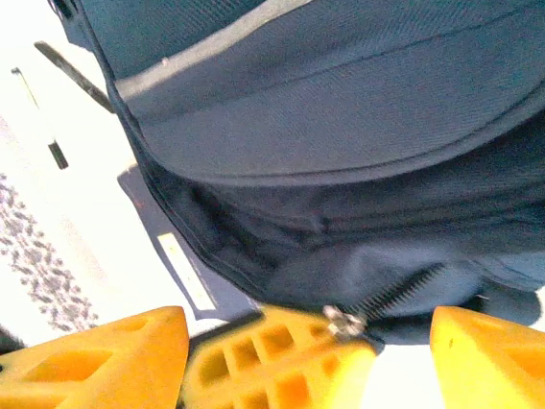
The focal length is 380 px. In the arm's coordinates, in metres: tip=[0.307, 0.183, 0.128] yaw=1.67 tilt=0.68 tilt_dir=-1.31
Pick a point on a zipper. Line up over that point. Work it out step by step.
Zipper: pixel (402, 289)
Spot straight below the gripper: (382, 246)
Error right in the image ≈ 0.009 m
Error up in the image ≈ -0.013 m
Image right, in the arm's axes = (cos(yaw), sin(yaw)) = (cos(1.67), sin(1.67)) = (-0.099, 0.995)
Image up, in the arm's axes = (-sin(yaw), cos(yaw)) = (-0.995, -0.099)
Move = error right · image right + error up · image up = 0.009 · (-0.099, 0.995) + (-0.013) · (-0.995, -0.099) = (0.012, 0.010) m
New position = tip + move = (0.307, 0.183) + (0.012, 0.010) = (0.319, 0.193) m
Length of the move = √(0.012² + 0.010²) = 0.016 m
Lined up already (within 0.02 m)? 0.016 < 0.02, so yes
